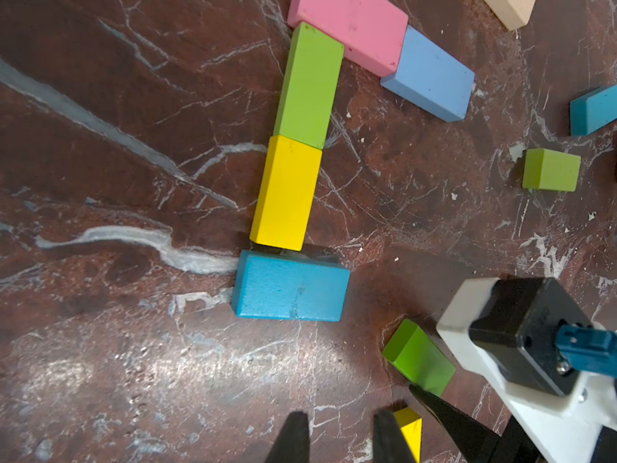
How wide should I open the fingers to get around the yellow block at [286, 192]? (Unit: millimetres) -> Around 27 millimetres across.
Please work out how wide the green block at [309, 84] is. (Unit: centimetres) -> It's about 2.7 centimetres across.
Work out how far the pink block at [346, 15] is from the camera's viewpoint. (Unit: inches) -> The camera is 6.2 inches from the pink block at [346, 15].
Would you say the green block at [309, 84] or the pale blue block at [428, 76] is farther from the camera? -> The pale blue block sits farther back.
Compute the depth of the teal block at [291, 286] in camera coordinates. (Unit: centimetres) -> Around 16.7 centimetres.
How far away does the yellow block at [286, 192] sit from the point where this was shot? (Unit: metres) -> Roughly 0.159 metres from the viewpoint.
